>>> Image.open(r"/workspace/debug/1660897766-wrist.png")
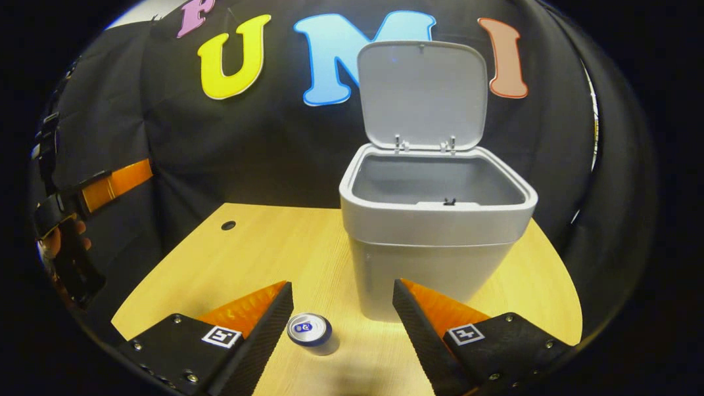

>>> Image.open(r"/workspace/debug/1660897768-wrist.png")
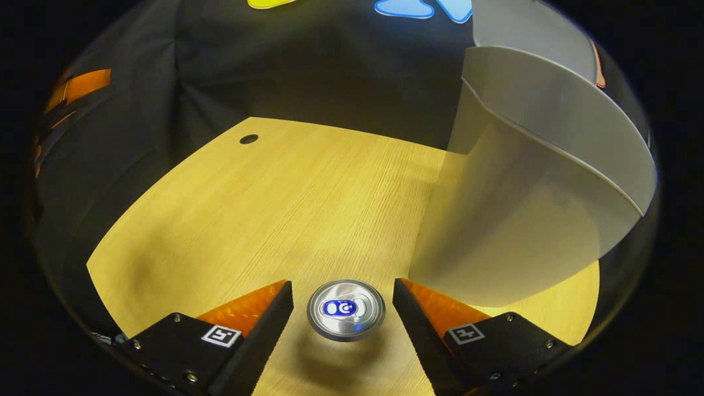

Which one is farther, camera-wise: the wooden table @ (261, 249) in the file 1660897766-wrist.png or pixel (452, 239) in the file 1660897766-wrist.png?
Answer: The wooden table @ (261, 249) in the file 1660897766-wrist.png
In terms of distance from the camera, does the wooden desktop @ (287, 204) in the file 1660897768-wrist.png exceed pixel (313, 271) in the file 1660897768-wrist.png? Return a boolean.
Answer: True
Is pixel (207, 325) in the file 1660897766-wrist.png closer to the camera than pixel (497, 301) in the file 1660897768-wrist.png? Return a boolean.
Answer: True
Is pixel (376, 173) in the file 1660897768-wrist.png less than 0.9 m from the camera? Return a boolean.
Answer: True
